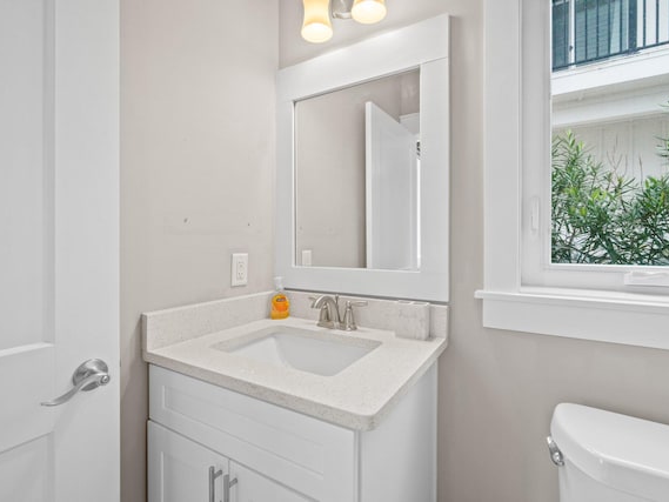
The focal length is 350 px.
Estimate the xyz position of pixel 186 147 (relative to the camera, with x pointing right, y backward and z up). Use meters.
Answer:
(-0.48, -1.16, 0.34)

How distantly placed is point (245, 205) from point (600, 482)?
4.19 feet

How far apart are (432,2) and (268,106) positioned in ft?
2.32

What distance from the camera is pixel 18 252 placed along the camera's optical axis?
0.68 metres

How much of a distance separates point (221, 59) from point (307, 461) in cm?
130

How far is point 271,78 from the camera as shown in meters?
1.47

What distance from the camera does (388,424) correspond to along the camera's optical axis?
2.68 feet

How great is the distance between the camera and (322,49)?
140 cm

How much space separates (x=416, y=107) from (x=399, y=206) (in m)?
0.34

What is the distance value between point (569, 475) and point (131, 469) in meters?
1.16

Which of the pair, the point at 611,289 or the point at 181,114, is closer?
the point at 611,289

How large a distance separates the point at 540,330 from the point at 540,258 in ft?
0.71

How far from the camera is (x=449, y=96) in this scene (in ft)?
3.67

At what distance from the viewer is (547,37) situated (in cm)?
102

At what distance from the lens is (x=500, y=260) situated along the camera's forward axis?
1027 millimetres

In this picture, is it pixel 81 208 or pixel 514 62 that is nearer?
pixel 81 208

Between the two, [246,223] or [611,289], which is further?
[246,223]

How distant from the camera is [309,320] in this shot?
4.63 feet

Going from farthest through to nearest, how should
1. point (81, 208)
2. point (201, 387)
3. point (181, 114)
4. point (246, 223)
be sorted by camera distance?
point (246, 223) > point (181, 114) > point (201, 387) > point (81, 208)

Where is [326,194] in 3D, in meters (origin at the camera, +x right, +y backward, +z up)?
(-0.03, -1.41, 0.23)

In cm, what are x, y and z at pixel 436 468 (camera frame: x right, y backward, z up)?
(34, -115, -72)

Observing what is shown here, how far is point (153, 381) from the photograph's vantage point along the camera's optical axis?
1.06m

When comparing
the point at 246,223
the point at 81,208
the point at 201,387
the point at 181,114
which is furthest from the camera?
the point at 246,223
